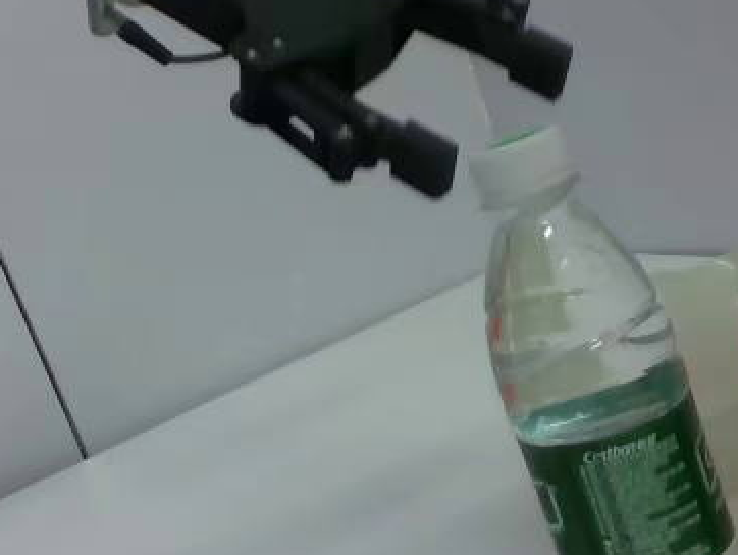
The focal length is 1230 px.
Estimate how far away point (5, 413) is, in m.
0.90
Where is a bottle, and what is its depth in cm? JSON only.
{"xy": [594, 386], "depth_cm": 39.1}
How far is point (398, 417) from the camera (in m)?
0.75
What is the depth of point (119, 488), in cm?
80.3
